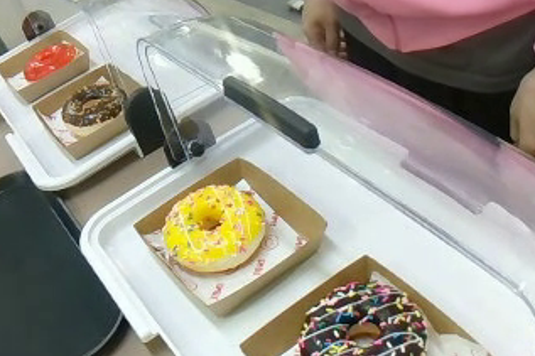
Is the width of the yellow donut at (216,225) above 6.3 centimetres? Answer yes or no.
Yes.
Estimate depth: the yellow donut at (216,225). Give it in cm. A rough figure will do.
Approx. 56 centimetres.
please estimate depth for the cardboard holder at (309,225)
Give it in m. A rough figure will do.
Approx. 0.54 metres.
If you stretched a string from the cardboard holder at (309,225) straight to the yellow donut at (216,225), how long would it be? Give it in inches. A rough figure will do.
Approx. 3 inches.
